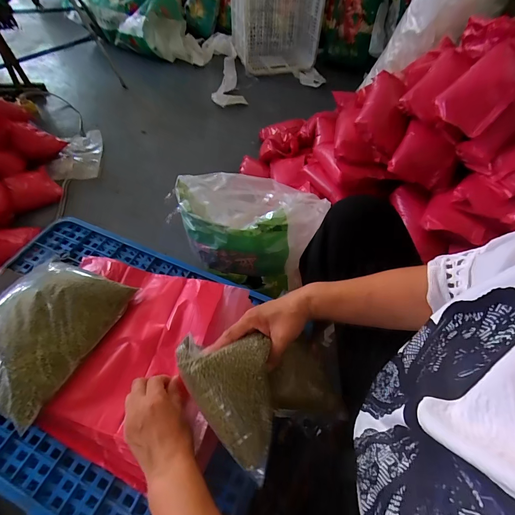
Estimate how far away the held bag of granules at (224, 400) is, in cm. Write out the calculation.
Endpoints: (253, 333), (260, 486)
True size ≈ 18.2 cm
Size in pixels = sqrt((260 - 253)^2 + (486 - 333)^2) = 153 px
Focal length ≈ 300 px
Distance = focal length * true size / size in pixels = 300 * 18.2 / 153 = 35.7 cm
